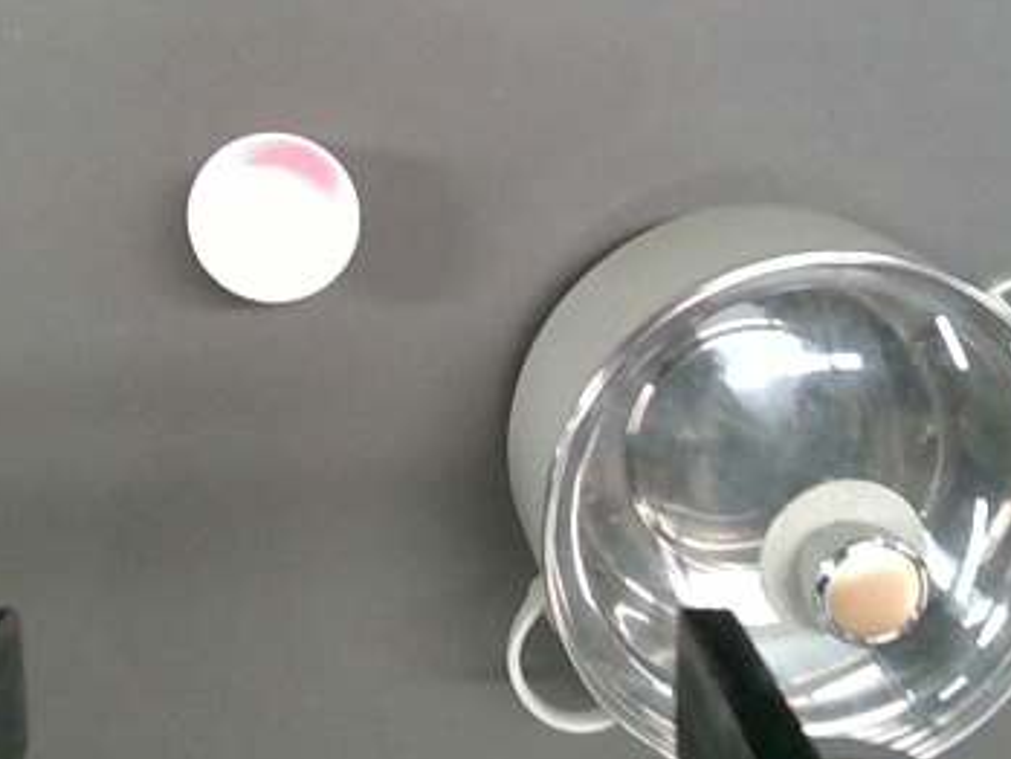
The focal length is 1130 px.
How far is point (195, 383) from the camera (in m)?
0.604
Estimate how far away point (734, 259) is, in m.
0.481
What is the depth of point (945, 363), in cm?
55.0
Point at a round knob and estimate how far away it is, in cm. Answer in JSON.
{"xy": [873, 586], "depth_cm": 42.5}
